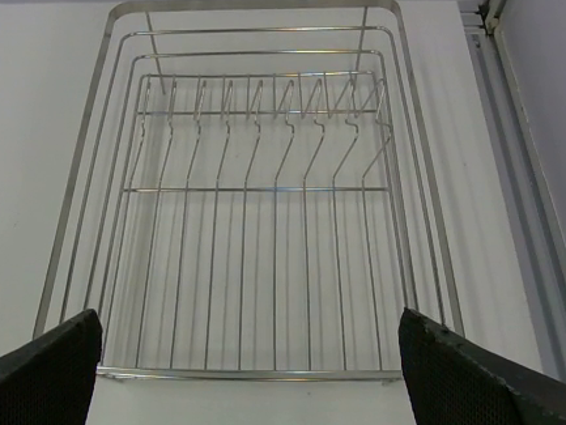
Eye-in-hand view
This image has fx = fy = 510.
Robot, is the dish rack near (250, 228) under 90 cm from your finger tips?
Answer:
Yes.
